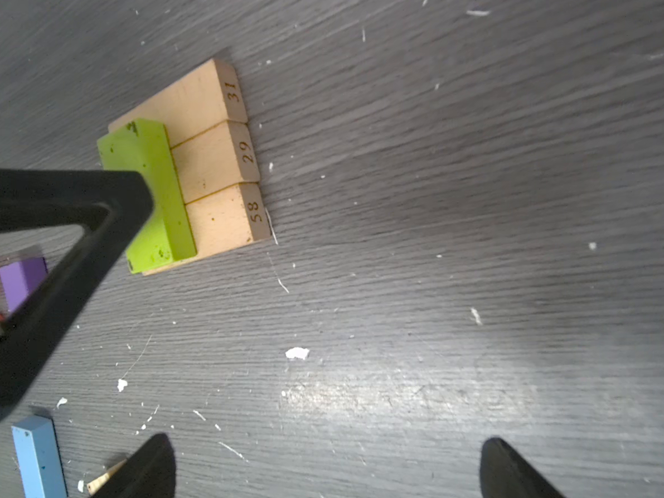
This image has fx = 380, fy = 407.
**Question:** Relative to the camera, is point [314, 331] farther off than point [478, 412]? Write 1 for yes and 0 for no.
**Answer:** 1

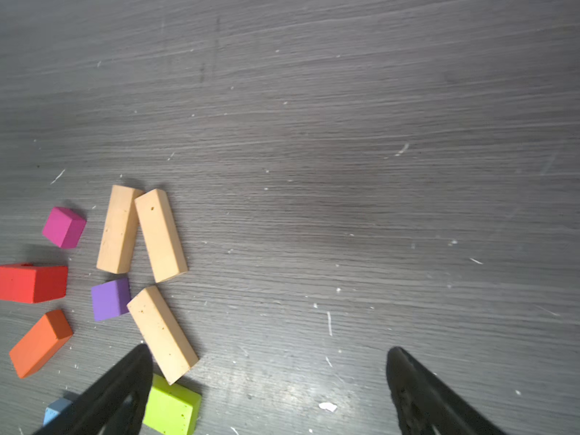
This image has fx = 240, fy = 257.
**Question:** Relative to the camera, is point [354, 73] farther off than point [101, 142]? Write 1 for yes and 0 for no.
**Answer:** 0

